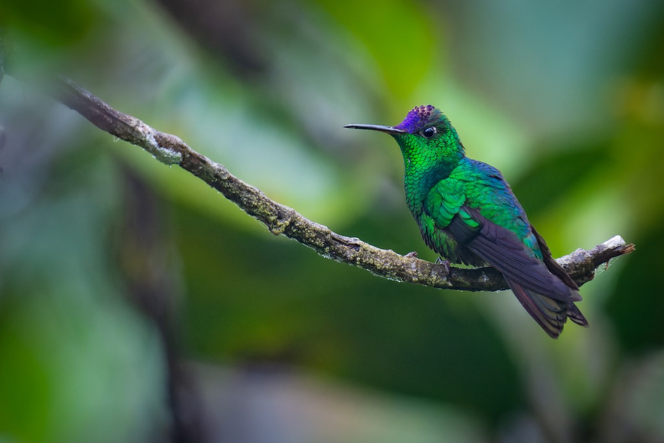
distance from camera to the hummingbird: 12.0 in
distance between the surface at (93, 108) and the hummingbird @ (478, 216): 5.3 in
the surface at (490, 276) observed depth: 11.1 in
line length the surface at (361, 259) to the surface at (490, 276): 1.9 in
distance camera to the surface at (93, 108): 8.7 in
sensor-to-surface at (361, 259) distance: 10.0 in
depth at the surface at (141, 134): 9.1 in
